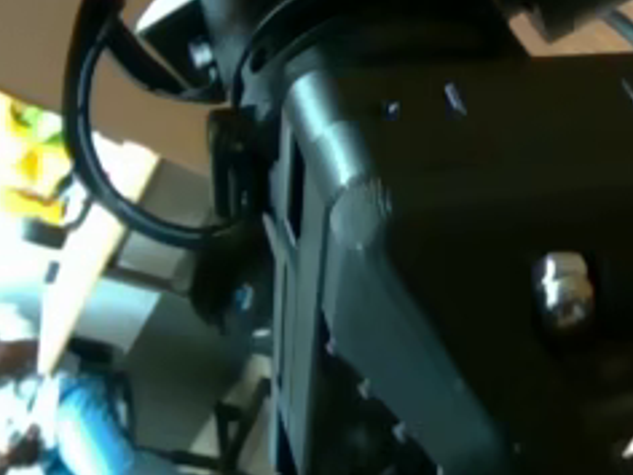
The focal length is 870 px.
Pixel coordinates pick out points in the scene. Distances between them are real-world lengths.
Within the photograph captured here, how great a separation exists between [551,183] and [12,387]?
253.9 centimetres

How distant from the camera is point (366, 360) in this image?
0.298 ft

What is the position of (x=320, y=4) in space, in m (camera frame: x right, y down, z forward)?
(0.002, -0.040, 0.157)

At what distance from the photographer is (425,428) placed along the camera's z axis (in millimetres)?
86

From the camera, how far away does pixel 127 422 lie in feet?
7.735

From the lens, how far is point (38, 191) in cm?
239.3

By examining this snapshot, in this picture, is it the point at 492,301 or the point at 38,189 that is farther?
the point at 38,189

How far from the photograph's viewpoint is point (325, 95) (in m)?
0.102

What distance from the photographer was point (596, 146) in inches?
3.68

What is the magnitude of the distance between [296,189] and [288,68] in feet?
0.153

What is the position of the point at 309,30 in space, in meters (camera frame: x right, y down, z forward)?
(0.000, -0.035, 0.157)

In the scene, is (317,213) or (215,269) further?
(215,269)

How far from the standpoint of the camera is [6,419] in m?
2.459

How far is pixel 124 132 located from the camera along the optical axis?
0.821 meters

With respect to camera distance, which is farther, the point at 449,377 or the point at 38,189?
the point at 38,189

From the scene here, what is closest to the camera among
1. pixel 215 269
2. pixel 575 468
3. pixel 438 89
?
pixel 575 468

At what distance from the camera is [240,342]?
265.8 cm

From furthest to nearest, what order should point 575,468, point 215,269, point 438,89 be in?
point 215,269 > point 438,89 > point 575,468

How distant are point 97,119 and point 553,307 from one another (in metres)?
0.763

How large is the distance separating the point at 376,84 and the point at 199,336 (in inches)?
103.69

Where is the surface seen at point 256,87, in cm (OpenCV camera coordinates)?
(-1.0, -2.7, 16.4)

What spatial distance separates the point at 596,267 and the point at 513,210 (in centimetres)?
1.1
